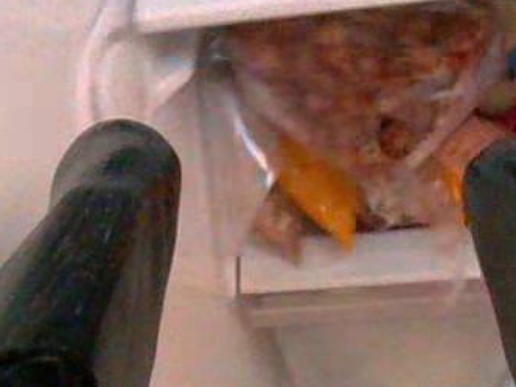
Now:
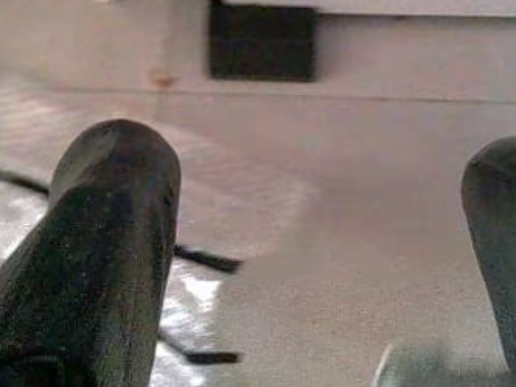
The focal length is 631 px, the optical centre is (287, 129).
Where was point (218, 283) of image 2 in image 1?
out of view
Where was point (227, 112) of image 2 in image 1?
out of view
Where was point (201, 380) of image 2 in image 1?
out of view
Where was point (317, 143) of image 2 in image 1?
out of view
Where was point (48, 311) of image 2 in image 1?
on the gripper
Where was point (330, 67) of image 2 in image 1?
out of view
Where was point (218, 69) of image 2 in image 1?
out of view
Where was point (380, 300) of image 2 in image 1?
out of view
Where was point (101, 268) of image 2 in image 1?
on the gripper
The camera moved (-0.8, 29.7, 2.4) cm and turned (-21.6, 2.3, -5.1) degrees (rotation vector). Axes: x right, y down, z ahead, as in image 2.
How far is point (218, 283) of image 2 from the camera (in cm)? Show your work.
Match in image 1: out of view, so can't triangulate
Estimated depth ≈ 45.6 cm
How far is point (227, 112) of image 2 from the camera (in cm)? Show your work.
Match in image 1: out of view, so can't triangulate
Estimated depth ≈ 64.3 cm
